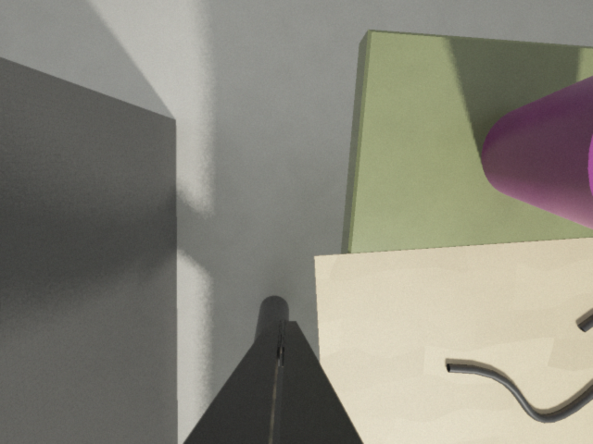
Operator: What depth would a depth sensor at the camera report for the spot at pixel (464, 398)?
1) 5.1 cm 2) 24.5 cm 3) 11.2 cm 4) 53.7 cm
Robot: 2
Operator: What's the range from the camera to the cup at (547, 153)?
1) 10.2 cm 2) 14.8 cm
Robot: 2
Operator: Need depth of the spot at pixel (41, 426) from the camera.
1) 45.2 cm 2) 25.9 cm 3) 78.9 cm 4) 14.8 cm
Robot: 1
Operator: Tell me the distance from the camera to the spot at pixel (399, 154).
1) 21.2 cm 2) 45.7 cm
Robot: 1
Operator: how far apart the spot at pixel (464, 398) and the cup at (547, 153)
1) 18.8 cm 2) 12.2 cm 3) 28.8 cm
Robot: 1
